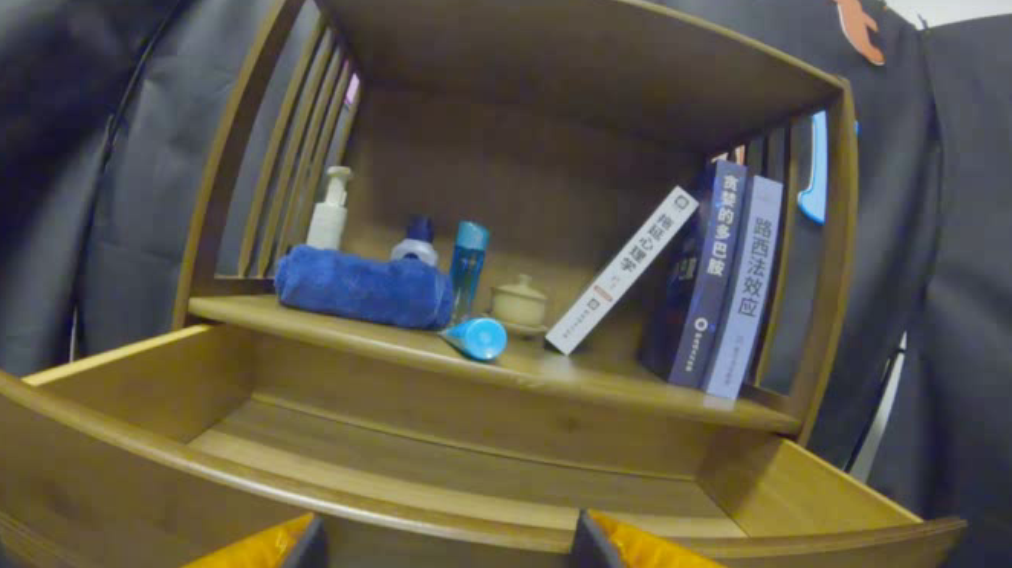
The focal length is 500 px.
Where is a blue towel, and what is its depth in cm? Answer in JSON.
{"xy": [334, 283], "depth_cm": 42.9}
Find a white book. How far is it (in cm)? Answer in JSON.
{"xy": [647, 245], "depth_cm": 51.3}
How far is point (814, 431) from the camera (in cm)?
80.1
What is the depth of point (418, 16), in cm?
43.5
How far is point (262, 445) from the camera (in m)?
0.38
